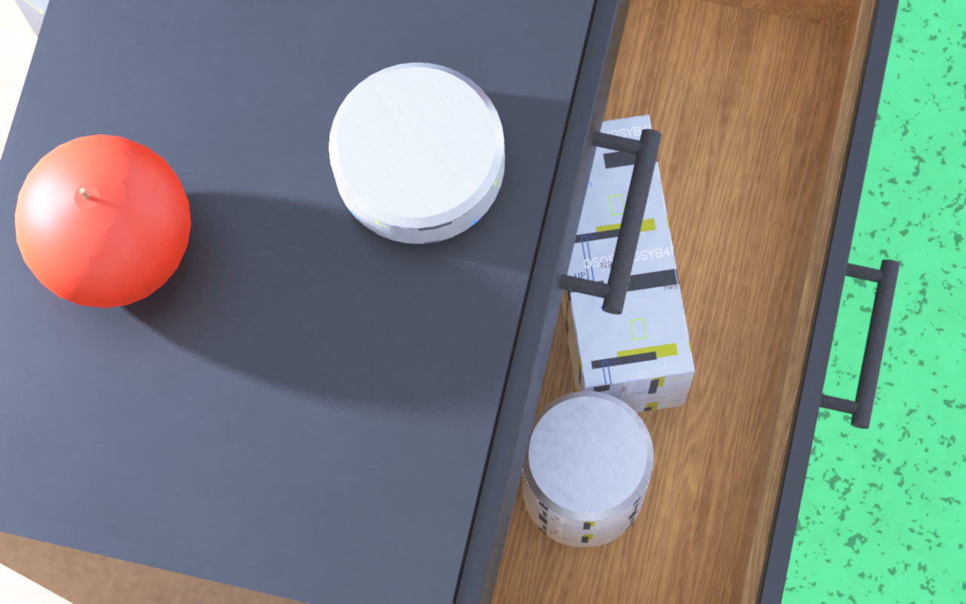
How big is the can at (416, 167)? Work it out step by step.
Physical size ≈ 8.8 cm
Edge pixels: (416, 63), (416, 243)
Apparent size = 243 − 63 = 180 px
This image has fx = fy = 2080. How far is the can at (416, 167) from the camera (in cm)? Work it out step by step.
Distance from the camera = focal length × physical size / apparent size = 2080 × 8.8 / 180 = 101.7 cm
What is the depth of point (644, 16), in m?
1.346
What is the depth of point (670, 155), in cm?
132.1
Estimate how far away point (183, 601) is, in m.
1.144
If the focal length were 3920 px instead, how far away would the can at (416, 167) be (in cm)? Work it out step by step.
Distance from the camera = focal length × physical size / apparent size = 3920 × 8.8 / 180 = 191.6 cm
